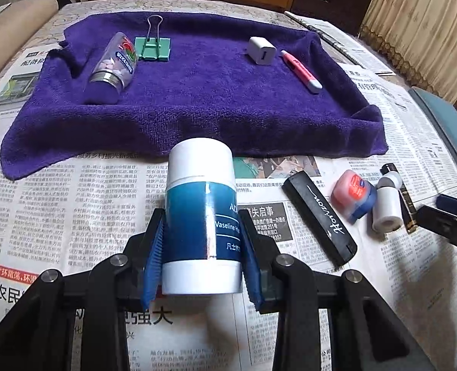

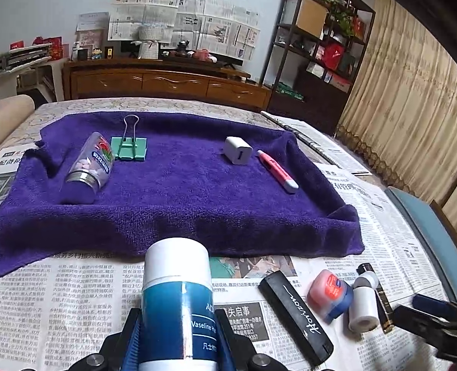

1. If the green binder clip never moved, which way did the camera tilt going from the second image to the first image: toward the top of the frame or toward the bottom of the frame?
toward the bottom of the frame
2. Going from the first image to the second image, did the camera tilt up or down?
up
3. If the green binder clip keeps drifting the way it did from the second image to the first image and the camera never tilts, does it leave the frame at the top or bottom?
top
